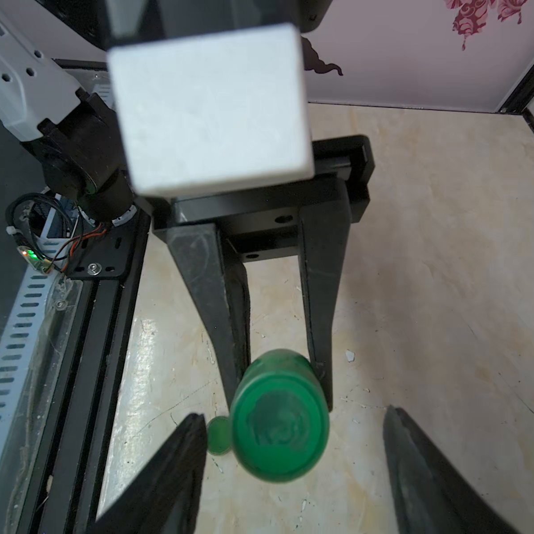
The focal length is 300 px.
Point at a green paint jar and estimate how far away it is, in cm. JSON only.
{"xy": [278, 414], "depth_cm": 9.5}
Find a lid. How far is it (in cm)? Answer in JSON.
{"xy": [216, 436], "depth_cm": 30.7}
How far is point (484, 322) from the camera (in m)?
0.406
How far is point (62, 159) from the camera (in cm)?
29.4
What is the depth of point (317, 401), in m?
0.096
